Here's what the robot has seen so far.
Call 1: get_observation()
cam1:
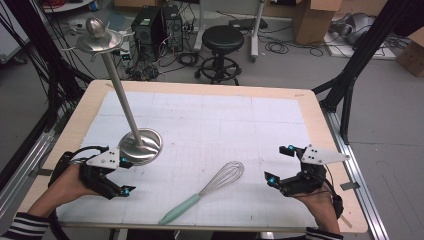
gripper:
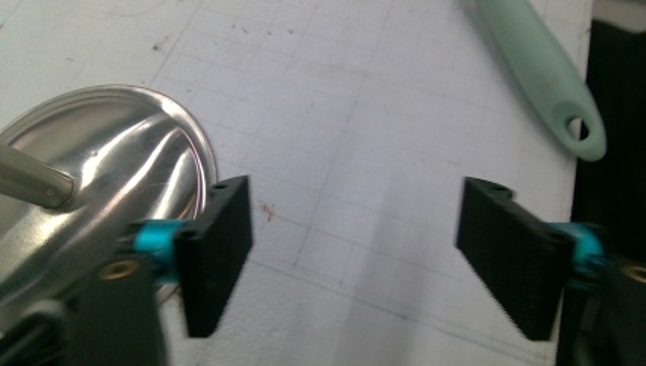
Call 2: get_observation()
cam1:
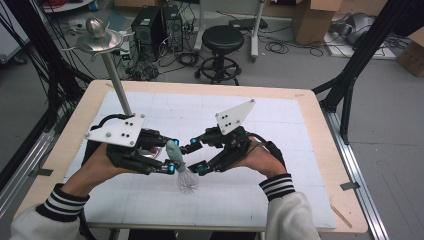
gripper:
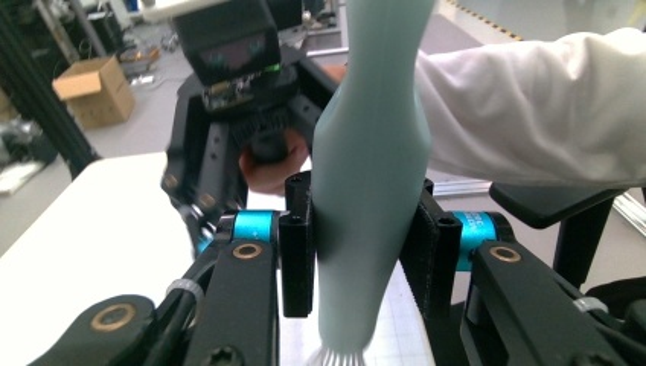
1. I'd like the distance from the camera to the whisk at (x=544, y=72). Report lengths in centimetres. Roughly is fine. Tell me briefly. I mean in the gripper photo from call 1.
The whisk at (x=544, y=72) is at a depth of 17 centimeters.
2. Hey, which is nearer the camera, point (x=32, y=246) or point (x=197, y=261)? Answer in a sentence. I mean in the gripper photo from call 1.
From the camera's viewpoint, the closer of point (x=32, y=246) and point (x=197, y=261) is point (x=197, y=261).
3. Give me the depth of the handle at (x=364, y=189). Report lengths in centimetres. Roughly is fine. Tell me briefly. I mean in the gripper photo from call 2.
The handle at (x=364, y=189) sits 8 centimeters from the camera.
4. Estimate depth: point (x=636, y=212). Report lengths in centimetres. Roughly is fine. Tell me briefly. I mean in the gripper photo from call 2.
The camera sees point (x=636, y=212) at a depth of 115 centimeters.
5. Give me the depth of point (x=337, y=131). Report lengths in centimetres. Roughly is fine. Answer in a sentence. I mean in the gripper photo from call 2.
The distance from the camera to point (x=337, y=131) comes out to 7 centimeters.
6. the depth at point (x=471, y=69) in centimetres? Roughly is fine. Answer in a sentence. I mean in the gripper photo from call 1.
Seen from the camera, point (x=471, y=69) lies at a depth of 20 centimeters.
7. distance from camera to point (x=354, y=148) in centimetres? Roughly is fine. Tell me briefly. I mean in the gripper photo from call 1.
The distance between the lens and point (x=354, y=148) is 19 centimeters.
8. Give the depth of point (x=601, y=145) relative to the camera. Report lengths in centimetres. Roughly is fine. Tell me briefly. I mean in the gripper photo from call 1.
Point (x=601, y=145) lies at roughly 16 centimeters from the camera.
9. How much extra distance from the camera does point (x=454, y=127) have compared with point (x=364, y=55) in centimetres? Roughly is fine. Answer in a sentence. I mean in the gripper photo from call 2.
The depth of point (x=454, y=127) exceeds that of point (x=364, y=55) by 24 centimeters.
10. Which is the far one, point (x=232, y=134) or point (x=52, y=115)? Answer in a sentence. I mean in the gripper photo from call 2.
Of the two, point (x=232, y=134) and point (x=52, y=115), the farther is point (x=52, y=115).
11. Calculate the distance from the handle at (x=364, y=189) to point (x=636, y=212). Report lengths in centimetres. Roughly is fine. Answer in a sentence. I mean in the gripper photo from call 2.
The segment joining the handle at (x=364, y=189) and point (x=636, y=212) has a length of 154 centimeters.
